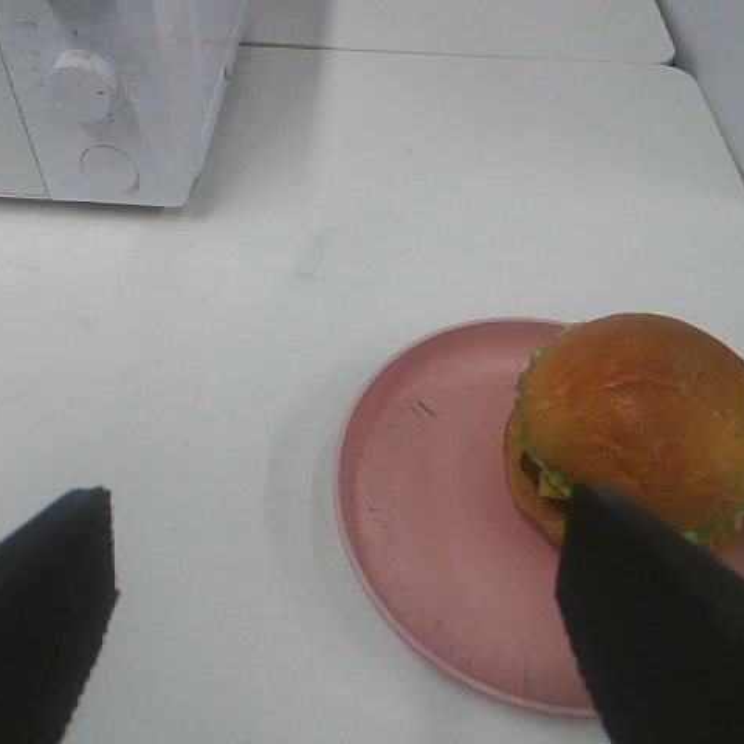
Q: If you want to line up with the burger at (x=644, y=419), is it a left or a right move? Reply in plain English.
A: The side of the gripper that the burger at (x=644, y=419) is on is the right.
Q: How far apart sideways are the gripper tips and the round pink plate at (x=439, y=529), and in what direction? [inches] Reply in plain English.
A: The arm's lateral step to align the jaws with the round pink plate at (x=439, y=529) is 2.2 in right.
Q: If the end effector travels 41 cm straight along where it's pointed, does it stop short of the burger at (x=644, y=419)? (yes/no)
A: No
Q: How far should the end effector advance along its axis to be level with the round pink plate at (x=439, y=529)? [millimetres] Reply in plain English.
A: Along where the gripper points, the separation between its tips and the round pink plate at (x=439, y=529) is 226 mm.
